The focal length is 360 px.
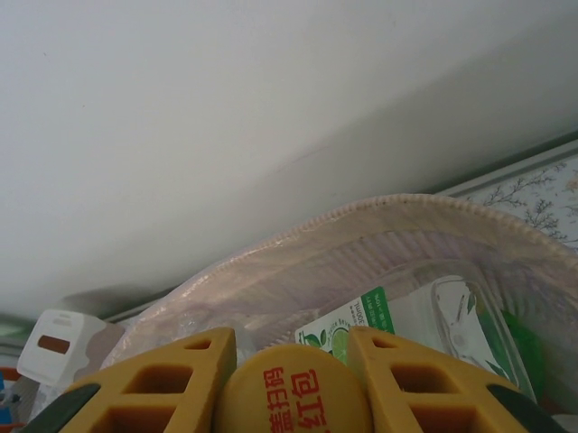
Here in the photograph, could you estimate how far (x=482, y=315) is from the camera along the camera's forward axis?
13.7 cm

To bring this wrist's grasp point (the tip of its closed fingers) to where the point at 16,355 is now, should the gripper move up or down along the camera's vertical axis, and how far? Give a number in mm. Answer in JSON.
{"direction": "down", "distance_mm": 294}

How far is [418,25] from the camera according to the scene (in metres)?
0.310

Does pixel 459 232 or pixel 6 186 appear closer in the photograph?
pixel 459 232

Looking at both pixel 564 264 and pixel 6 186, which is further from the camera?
pixel 6 186

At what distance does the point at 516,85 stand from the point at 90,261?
66.7 cm

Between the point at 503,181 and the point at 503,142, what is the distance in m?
0.054

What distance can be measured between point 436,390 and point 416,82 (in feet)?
1.146

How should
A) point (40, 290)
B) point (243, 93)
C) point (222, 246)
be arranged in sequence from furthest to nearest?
point (40, 290), point (222, 246), point (243, 93)

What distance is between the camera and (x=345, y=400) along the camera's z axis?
0.067 metres

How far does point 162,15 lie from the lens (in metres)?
0.283

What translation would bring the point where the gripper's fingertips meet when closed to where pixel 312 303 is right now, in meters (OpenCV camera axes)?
(0.012, 0.014, 0.102)

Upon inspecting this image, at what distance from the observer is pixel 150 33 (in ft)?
0.966

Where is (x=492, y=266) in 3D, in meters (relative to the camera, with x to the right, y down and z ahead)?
(0.078, 0.020, 0.136)

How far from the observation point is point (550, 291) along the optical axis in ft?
0.379

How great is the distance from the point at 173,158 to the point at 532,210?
16.11 inches

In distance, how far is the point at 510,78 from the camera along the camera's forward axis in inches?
14.42

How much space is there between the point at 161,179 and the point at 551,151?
475 millimetres

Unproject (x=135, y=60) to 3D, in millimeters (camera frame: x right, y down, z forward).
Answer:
(-137, -138, 313)

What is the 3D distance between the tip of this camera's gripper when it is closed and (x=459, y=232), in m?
0.081

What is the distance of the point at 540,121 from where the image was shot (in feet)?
1.362

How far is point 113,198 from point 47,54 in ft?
0.678

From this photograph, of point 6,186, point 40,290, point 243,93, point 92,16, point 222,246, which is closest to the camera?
point 92,16

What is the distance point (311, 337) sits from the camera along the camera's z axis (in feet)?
0.646

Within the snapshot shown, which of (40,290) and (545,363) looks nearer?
(545,363)

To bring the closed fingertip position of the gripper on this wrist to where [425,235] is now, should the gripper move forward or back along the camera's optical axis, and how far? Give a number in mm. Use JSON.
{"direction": "forward", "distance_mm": 54}

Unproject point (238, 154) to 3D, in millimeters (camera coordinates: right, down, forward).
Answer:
(-60, -72, 420)
